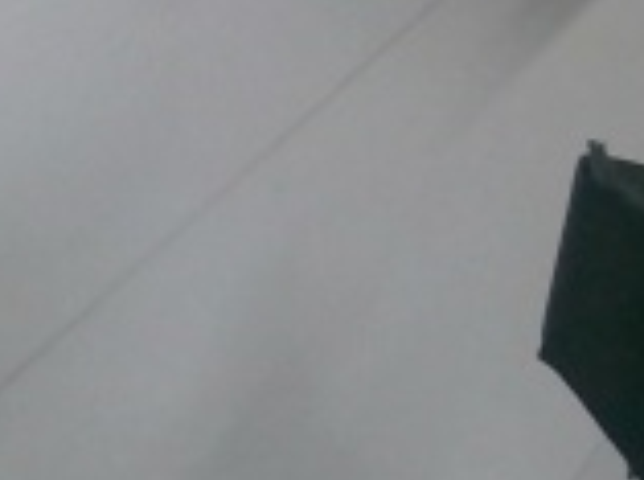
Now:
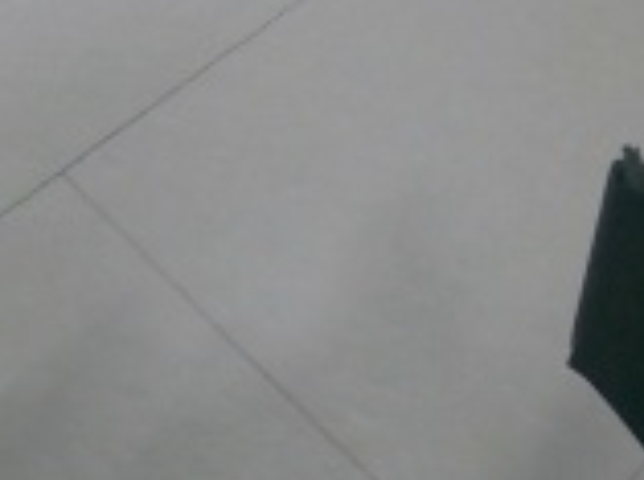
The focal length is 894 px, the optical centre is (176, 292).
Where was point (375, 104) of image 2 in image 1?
[198, 364]
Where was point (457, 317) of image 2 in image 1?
out of view
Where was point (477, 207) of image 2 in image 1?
[286, 454]
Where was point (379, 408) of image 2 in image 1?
out of view
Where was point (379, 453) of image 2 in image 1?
out of view
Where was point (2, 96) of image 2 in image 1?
out of view
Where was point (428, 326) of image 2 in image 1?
out of view
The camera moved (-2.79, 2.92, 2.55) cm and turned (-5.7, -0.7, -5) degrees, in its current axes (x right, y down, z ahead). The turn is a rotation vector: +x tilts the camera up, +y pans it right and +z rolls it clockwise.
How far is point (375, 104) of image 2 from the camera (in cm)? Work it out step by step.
Match in image 1: (198, 364)
Lens distortion: small
Without the rotation = (198, 364) rotated by (5.7, 0.7, 5) degrees = (206, 277)
Parallax in y = 277 − 104 = 173 px
Pixels from centre = 277 − 292 = -15 px
Depth = (focal length × move down − pixels from centre × move ahead) / parallax = (894 × 2.92 − (-15) × 2.55) / 173 = (2610.48 − (-38.25)) / 173 = 2648.73 / 173 = 15.3 cm
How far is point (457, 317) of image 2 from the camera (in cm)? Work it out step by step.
Match in image 1: out of view, so can't triangulate
Depth by eye ≈ 13.5 cm
